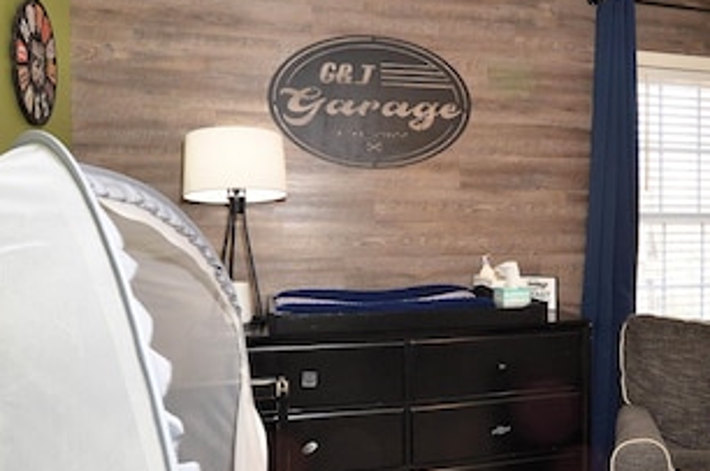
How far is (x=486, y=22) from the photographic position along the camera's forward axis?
3.37m

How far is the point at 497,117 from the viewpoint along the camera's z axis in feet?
11.1

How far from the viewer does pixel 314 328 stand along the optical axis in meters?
2.84

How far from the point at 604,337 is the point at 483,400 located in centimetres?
82

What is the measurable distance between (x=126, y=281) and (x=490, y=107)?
2.70 metres

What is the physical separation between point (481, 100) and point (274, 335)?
59.7 inches

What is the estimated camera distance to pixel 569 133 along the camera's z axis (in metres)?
3.46

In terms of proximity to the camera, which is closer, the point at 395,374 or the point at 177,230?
the point at 177,230

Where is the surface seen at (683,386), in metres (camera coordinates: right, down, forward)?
(1.32, 0.61, 2.62)

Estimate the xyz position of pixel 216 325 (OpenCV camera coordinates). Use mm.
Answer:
(-362, 250, 2020)

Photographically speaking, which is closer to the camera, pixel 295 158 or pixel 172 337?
pixel 172 337

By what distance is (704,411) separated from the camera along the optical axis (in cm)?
257

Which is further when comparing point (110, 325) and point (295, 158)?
point (295, 158)

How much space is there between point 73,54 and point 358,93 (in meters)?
1.18

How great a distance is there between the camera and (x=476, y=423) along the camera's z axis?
286 cm

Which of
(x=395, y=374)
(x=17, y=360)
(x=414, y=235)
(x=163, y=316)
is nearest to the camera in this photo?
(x=17, y=360)

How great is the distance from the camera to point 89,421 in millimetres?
896

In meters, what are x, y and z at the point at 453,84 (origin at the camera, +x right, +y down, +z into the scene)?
(0.49, -0.73, 3.34)

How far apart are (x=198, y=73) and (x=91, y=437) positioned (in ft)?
8.31

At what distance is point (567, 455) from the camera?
2920 millimetres

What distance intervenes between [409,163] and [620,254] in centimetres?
114

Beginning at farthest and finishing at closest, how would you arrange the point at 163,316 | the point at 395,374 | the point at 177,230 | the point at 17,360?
the point at 395,374, the point at 163,316, the point at 177,230, the point at 17,360

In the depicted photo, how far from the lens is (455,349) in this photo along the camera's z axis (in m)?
2.85
